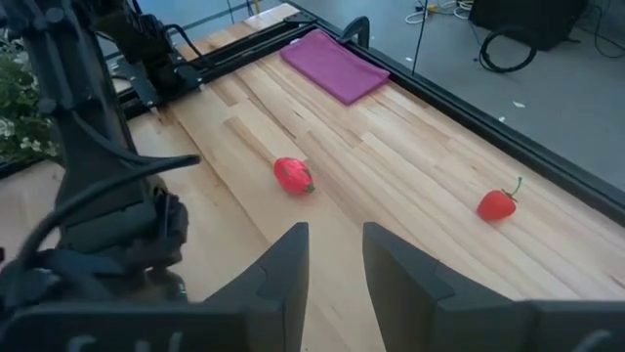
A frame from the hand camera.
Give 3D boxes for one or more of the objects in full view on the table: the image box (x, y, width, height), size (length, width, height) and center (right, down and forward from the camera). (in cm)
1. red strawberry: [477, 177, 45, 44], [5.9, 3.6, 3.4], [26.1, 4.2, 43.9] cm
2. red strawberry: [273, 157, 41, 38], [5.9, 4.3, 4.5], [-2.8, 0.6, 47.8] cm

